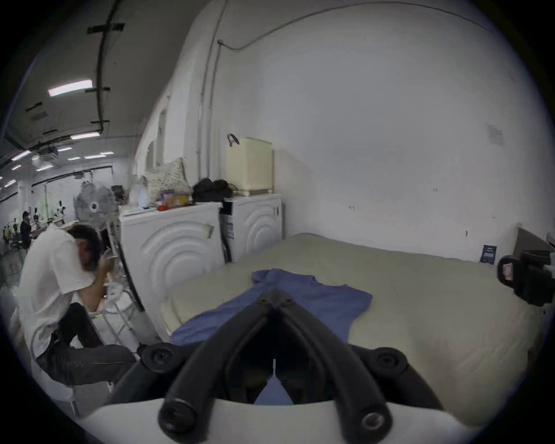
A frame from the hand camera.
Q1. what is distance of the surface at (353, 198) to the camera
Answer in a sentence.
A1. The distance between the lens and the surface at (353, 198) is 1.174 metres.

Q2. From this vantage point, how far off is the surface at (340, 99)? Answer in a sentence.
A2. In this image, the depth of the surface at (340, 99) is roughly 1.039 metres.

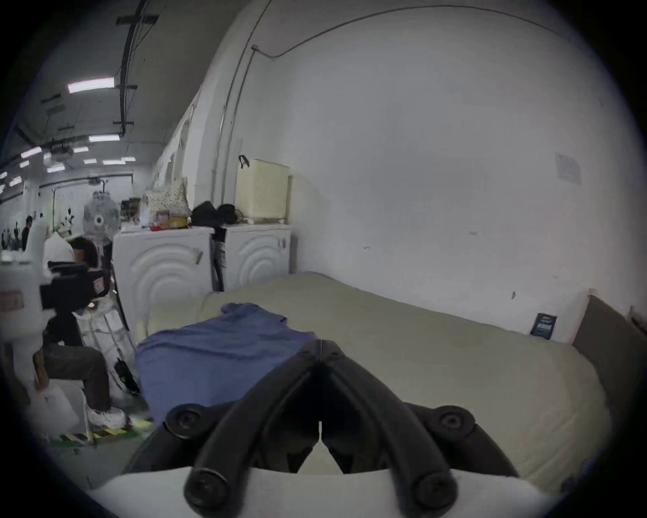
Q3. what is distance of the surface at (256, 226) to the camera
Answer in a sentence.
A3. The distance between the lens and the surface at (256, 226) is 1.189 metres.

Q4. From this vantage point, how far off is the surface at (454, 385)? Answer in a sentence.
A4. In this image, the depth of the surface at (454, 385) is roughly 0.407 metres.

